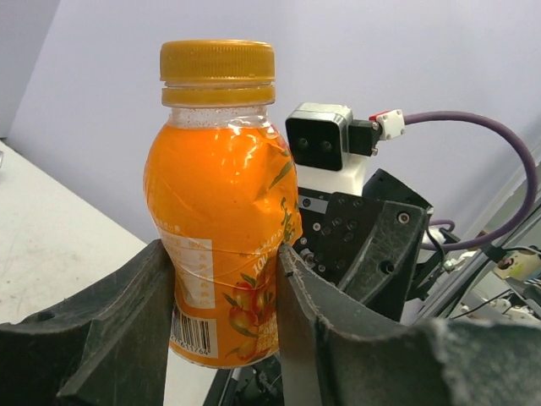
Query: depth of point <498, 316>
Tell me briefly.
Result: 74.4 cm from the camera.
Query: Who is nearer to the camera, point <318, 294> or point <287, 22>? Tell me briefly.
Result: Point <318, 294> is the nearer one.
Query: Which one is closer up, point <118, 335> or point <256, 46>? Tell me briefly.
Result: I'd say point <118, 335>.
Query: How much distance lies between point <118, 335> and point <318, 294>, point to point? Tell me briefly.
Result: 4.7 cm
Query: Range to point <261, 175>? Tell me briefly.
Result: Around 11.6 cm.
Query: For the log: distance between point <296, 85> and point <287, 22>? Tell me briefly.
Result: It comes to 12.2 cm.
